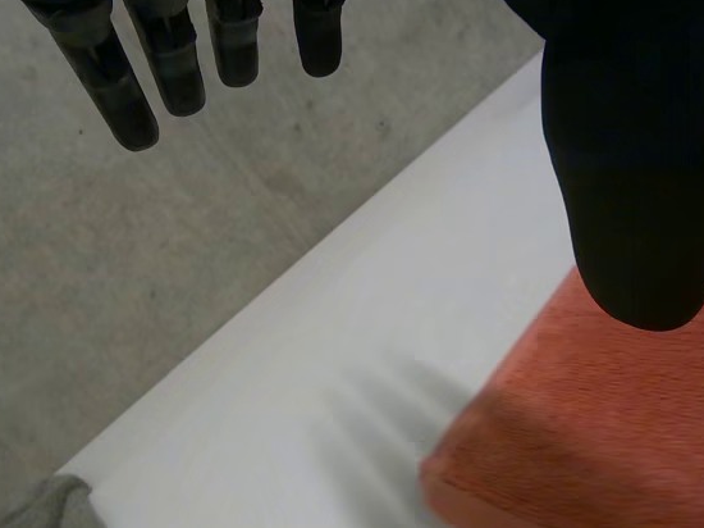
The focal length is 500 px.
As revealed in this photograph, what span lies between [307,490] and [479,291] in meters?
0.181

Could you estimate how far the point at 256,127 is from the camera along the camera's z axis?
708 millimetres

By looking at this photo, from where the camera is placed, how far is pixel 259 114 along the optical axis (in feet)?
2.319

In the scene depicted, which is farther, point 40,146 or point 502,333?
point 40,146

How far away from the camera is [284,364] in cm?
47.8

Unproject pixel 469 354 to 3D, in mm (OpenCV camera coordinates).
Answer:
(75, 58, 325)

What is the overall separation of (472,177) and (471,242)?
157 mm

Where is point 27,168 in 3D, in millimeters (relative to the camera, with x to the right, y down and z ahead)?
(-406, -119, 609)

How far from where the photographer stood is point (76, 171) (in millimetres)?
629

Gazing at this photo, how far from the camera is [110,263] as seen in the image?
0.658 metres

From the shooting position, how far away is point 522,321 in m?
0.319

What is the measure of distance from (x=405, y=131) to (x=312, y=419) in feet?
1.782

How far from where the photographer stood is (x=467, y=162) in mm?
624

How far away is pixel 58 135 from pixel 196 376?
1.149ft

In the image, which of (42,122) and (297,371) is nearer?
(297,371)

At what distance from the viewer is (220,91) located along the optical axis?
682mm

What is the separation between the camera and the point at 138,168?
2.154 ft

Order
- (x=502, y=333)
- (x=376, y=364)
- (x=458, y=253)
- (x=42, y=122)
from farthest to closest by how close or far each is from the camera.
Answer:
(x=42, y=122), (x=458, y=253), (x=376, y=364), (x=502, y=333)

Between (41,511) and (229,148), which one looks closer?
(41,511)

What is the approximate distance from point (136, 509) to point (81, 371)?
0.299 metres

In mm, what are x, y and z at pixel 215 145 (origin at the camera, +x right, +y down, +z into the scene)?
(-189, -164, 690)

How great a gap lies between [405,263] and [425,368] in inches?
6.57

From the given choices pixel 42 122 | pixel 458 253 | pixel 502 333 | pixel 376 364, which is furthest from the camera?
pixel 42 122
